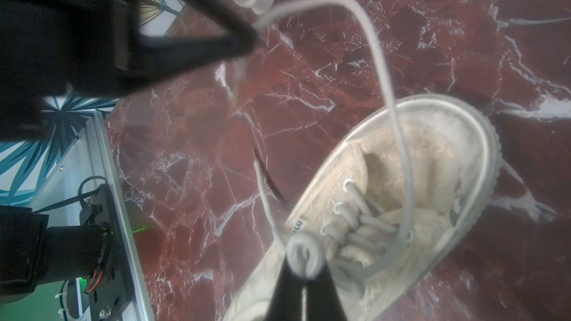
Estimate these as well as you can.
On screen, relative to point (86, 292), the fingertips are higher.
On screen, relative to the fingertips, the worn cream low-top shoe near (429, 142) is higher.
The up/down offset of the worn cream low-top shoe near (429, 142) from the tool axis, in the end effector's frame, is 0.023 m up.
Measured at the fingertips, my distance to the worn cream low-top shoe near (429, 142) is 0.097 m.
